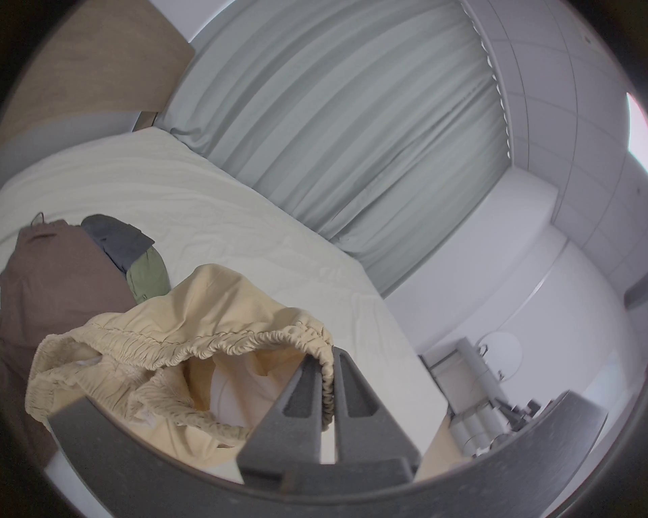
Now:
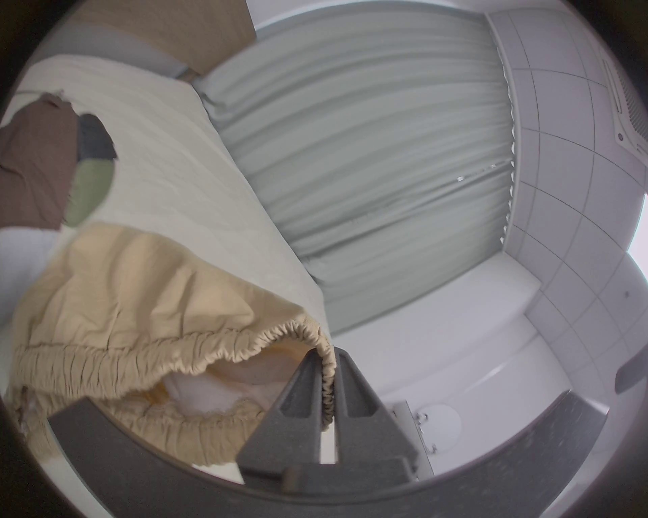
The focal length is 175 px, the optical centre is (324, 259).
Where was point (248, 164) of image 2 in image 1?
[249, 175]
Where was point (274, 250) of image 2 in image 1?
[310, 244]
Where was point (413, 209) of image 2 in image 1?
[419, 155]
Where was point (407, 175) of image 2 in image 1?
[402, 124]
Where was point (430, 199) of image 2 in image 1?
[431, 140]
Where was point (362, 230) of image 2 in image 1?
[379, 193]
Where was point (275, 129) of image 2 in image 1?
[261, 131]
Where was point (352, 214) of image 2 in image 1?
[364, 181]
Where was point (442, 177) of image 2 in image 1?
[435, 114]
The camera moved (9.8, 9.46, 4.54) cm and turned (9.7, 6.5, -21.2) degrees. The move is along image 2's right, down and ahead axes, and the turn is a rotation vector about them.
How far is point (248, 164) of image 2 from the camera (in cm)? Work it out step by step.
Same point in image 1: (249, 175)
Lens distortion: too large to triangulate
Depth ≈ 99.4 cm
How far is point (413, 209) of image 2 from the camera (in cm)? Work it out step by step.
Same point in image 1: (419, 155)
Lens distortion: too large to triangulate
Depth ≈ 130.7 cm
